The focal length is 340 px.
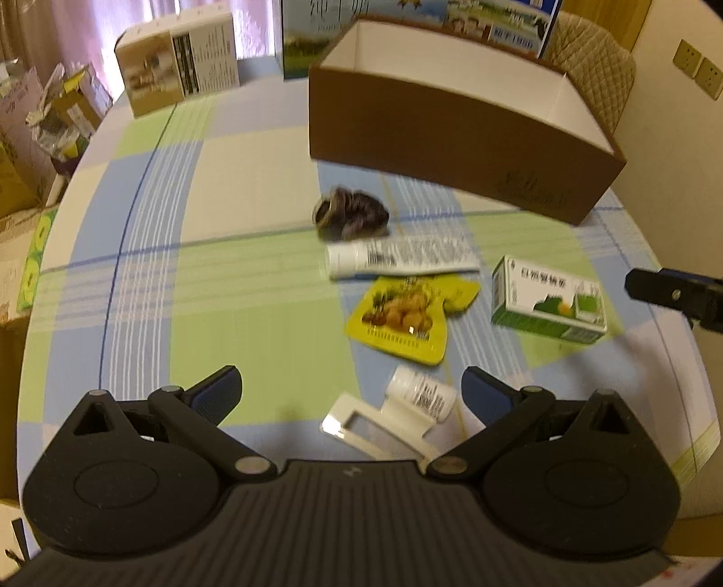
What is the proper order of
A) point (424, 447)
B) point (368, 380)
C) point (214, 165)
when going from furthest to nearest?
point (214, 165)
point (368, 380)
point (424, 447)

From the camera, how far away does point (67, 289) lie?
0.259m

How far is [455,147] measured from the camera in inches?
12.01

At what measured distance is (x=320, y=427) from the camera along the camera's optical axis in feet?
0.739

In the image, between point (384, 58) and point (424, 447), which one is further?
point (384, 58)

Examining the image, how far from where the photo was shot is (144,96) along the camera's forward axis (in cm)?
37.9

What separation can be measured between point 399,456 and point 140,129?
527 mm

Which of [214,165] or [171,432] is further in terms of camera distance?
[214,165]

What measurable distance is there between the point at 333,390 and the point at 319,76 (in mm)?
273

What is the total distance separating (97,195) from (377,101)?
0.349 m

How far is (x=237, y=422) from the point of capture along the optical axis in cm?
22.2

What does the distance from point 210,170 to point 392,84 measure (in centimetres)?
22.1

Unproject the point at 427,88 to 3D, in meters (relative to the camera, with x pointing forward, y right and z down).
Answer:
(0.257, 0.066, -0.177)

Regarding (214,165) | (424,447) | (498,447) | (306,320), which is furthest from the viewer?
(214,165)

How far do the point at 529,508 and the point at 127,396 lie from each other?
282mm

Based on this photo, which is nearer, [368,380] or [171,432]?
[171,432]

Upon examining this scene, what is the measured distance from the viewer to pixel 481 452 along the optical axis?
0.064 m

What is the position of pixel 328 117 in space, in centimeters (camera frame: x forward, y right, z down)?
(30.8, -2.5, -17.1)

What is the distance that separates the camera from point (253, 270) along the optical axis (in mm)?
287

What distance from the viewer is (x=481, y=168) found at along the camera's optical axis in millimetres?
319

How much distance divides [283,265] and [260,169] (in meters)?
0.133

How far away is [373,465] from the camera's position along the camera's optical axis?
2.42 inches

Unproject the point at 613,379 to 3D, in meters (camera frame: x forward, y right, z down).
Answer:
(0.251, 0.257, 0.090)
